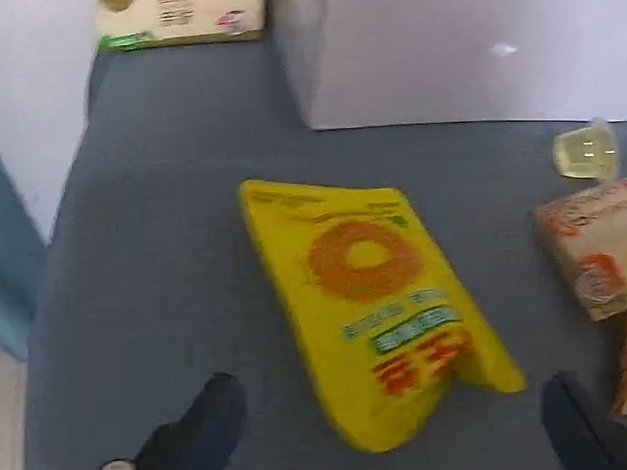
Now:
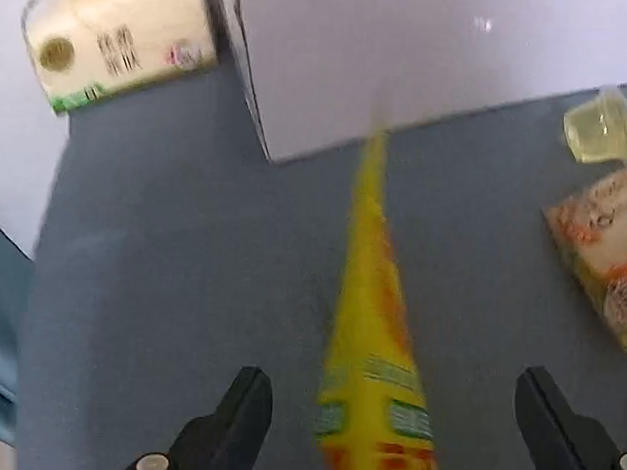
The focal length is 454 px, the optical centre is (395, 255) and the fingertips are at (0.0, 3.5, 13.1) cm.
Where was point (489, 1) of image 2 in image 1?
[516, 34]
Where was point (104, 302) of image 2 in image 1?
[141, 225]
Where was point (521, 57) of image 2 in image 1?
[531, 83]
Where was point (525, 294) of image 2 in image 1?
[514, 267]
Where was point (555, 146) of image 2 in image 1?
[546, 160]
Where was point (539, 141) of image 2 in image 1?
[534, 154]
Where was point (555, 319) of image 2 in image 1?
[536, 290]
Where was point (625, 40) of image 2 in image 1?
[616, 85]
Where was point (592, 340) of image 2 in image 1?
[565, 308]
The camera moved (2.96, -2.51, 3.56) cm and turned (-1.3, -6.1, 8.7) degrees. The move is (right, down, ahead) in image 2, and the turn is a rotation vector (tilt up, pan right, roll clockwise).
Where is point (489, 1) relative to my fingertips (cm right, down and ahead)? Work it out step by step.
Same point in image 1: (516, 34)
Lens distortion: large, but it mostly cancels out here
Corrected for the turn = (516, 34) rotated by (1.3, 6.1, -8.7) degrees = (533, -6)
Shift in x = 533 - 489 = 44 px
Pixels from centre = 533 - 395 = 138 px
Depth = (focal length * move right - pixels from centre * move ahead) / shift = (454 * 2.96 - 138 * 3.56) / 44 = (1343.84 - 491.28) / 44 = 852.56 / 44 = 19.4 cm
Right of the camera ≈ 4.6 cm
Down from the camera ≈ -12.5 cm
From the fingertips = (right, down, depth) - fingertips = (4.6, -12.5, 19.4) - (0.0, 3.5, 13.1) = (4.6, -16.0, 6.3) cm
Between the fingers? no
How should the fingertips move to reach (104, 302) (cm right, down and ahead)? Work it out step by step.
Same point in image 1: (141, 225)
Lens distortion: too large to triangulate
Depth ≈ 16.9 cm
Right of the camera ≈ -12.8 cm
Down from the camera ≈ 2.1 cm
From the fingertips = (right, down, depth) - fingertips = (-12.8, 2.1, 16.9) - (0.0, 3.5, 13.1) = (-12.8, -1.4, 3.8) cm
Between the fingers? no
